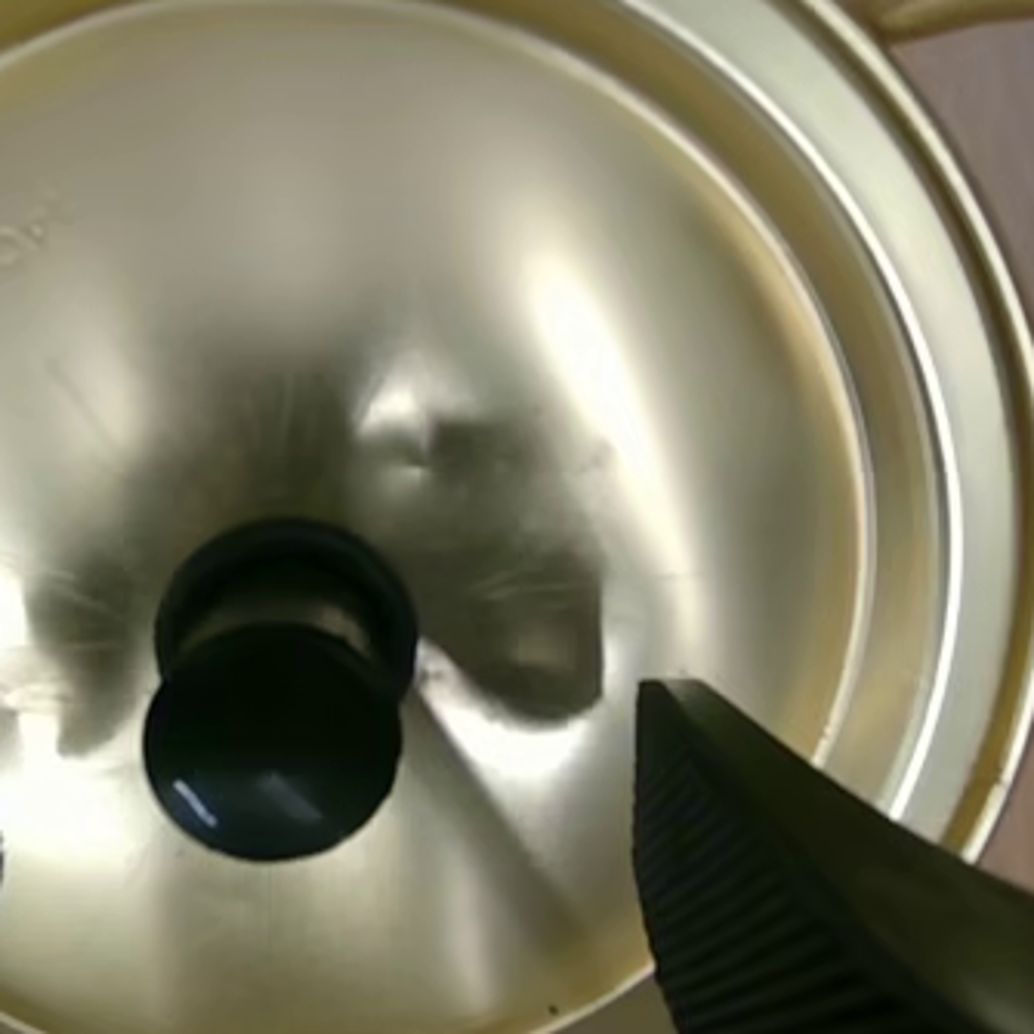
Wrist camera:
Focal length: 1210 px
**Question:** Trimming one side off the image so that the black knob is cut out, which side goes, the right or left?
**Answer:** left

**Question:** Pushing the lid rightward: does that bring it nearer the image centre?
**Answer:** yes

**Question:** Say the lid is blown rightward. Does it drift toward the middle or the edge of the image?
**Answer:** the middle

